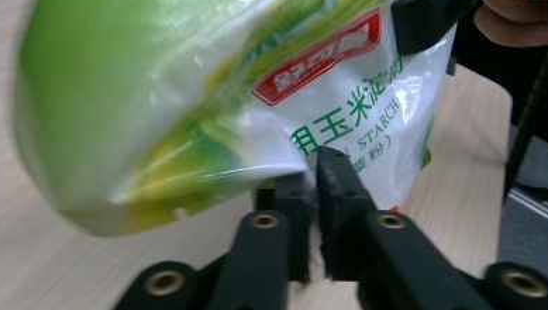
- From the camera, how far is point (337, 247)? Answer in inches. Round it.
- 3 inches.
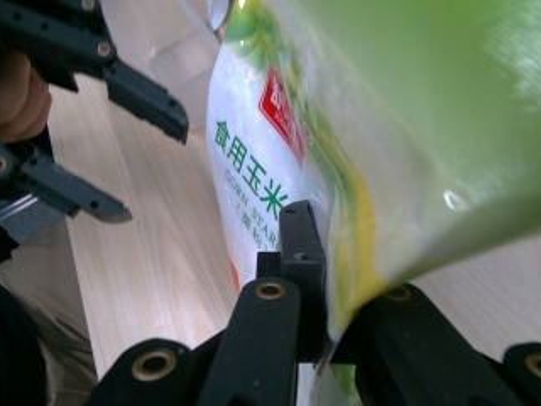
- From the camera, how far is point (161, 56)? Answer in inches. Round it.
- 14 inches.
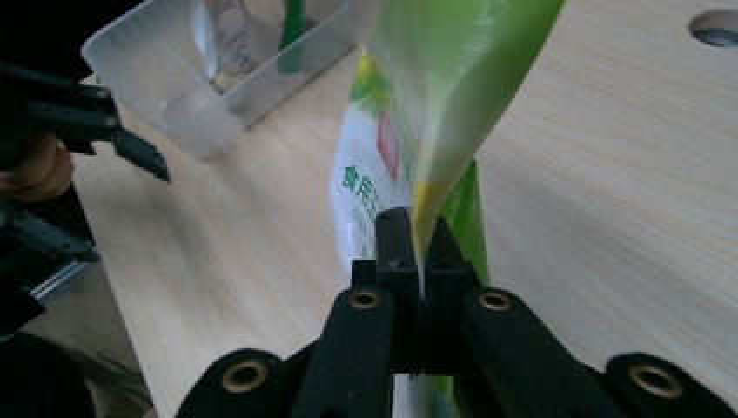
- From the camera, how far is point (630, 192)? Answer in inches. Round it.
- 10 inches.
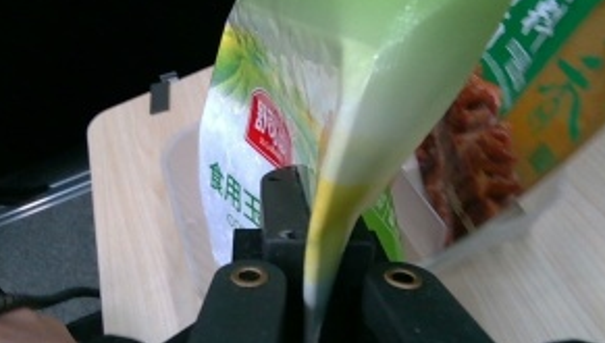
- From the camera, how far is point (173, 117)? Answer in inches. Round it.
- 18 inches.
